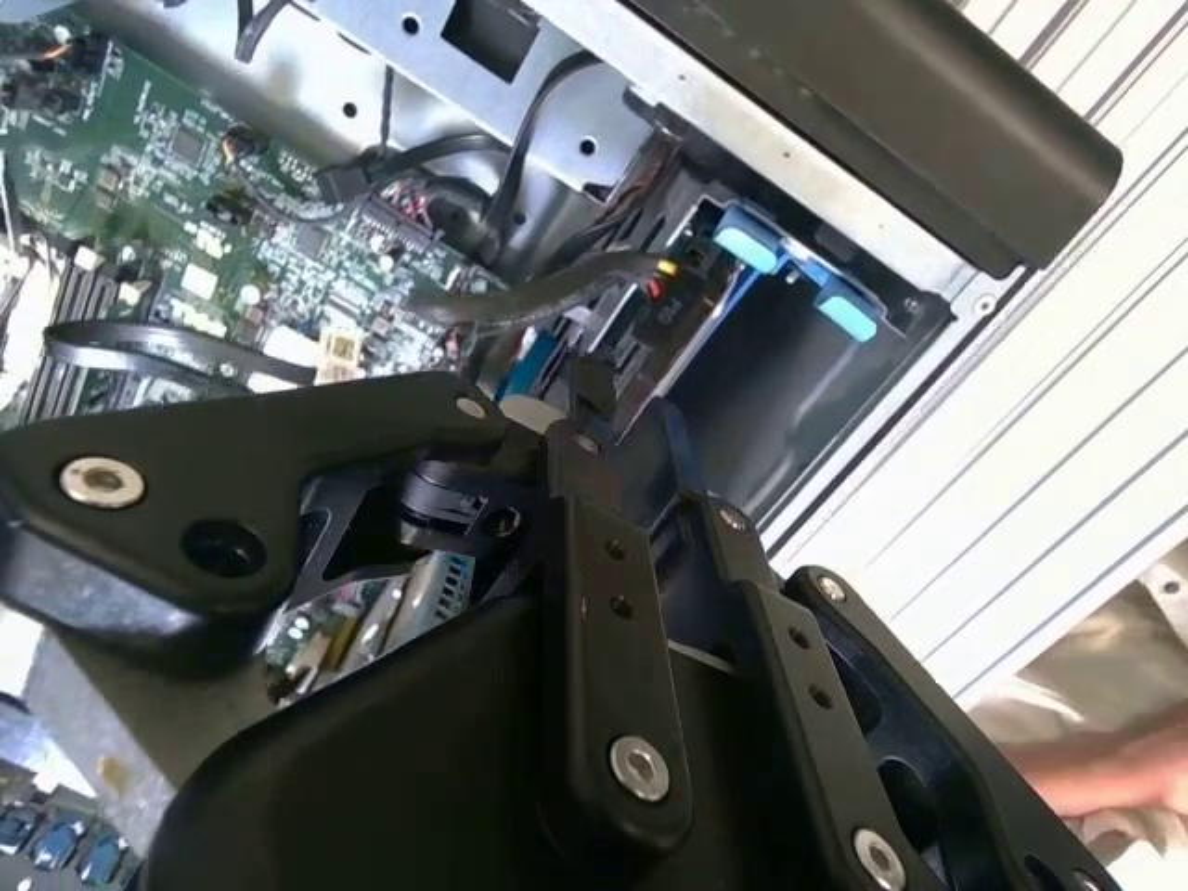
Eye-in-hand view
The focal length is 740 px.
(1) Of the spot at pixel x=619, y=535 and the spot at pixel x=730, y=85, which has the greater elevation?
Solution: the spot at pixel x=619, y=535
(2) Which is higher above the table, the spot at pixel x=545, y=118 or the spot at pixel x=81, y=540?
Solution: the spot at pixel x=81, y=540
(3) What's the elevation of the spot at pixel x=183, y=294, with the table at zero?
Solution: 0.0 cm
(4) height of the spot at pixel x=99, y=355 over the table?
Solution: 14.0 cm
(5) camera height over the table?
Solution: 33.0 cm
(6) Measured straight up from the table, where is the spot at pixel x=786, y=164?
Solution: 16.1 cm
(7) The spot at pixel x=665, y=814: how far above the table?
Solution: 29.1 cm
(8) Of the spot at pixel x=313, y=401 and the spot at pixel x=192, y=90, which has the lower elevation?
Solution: the spot at pixel x=192, y=90
